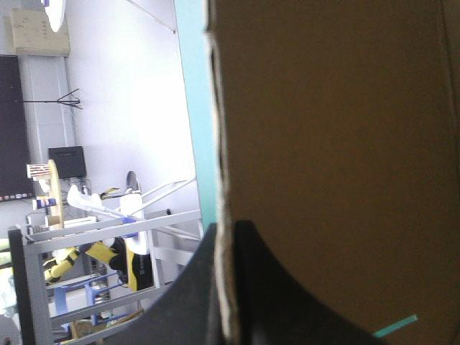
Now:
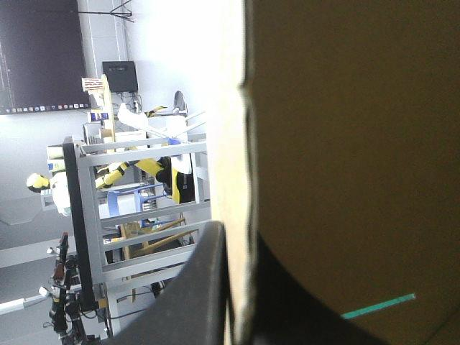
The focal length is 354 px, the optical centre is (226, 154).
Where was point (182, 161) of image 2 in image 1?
[139, 241]
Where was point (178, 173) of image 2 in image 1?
[134, 256]
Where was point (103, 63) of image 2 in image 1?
[50, 150]
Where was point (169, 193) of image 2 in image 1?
[125, 281]
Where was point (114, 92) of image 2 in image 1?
[61, 178]
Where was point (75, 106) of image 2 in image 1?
[18, 196]
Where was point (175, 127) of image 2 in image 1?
[130, 206]
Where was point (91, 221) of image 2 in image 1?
[40, 314]
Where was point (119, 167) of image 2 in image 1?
[68, 257]
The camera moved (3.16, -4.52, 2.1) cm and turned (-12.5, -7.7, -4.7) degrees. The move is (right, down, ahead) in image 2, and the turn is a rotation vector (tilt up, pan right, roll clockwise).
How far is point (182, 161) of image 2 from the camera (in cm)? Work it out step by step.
Match in image 1: (139, 241)
Lens distortion: small
With the camera's turn undone = (139, 241) rotated by (12.5, 7.7, 4.7) degrees = (186, 156)
Disparity in y = 156 - 161 = -5 px, too small to triangulate
Estimated depth ≈ 281.9 cm
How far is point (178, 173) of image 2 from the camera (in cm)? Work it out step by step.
Match in image 1: (134, 256)
Lens distortion: small
With the camera's turn undone = (134, 256) rotated by (12.5, 7.7, 4.7) degrees = (181, 169)
Disparity in y = 169 - 173 = -4 px, too small to triangulate
Estimated depth ≈ 329.0 cm
